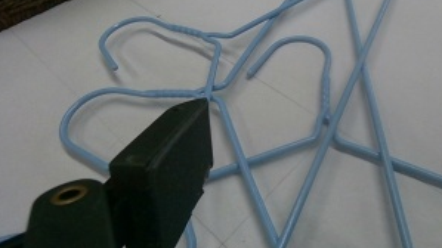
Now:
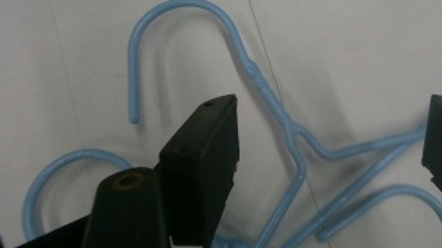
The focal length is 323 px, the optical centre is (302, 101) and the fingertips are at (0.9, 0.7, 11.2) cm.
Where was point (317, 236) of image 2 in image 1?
[246, 76]
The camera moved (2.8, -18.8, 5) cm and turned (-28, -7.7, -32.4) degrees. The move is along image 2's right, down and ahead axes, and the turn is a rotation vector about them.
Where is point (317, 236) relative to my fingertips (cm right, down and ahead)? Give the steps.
In image 1: (246, 76)
Lens distortion: small
Corrected for the turn = (246, 76) rotated by (28, 7.7, 32.4) degrees = (358, -114)
Parallax in y = -114 − 236 = -350 px
Pixels from centre = -114 − 101 = -215 px
Depth = (focal length × move down − pixels from centre × move ahead) / parallax = (323 × (-18.8) − (-215) × 5) / (-350) = (-6072.4 − (-1075)) / (-350) = -4997.4 / (-350) = 14.3 cm
Right of the camera = (x − centre x) × depth / focal length = (317 − 302) × 14.3 / 323 = 0.7 cm
Down from the camera = (y − centre y) × depth / focal length = (236 − 101) × 14.3 / 323 = 6.0 cm
From the fingertips = (right, down, depth) − fingertips = (0.7, 6.0, 14.3) − (0.9, 0.7, 11.2) = (-0.2, 5.3, 3.1) cm
Between the fingers? no
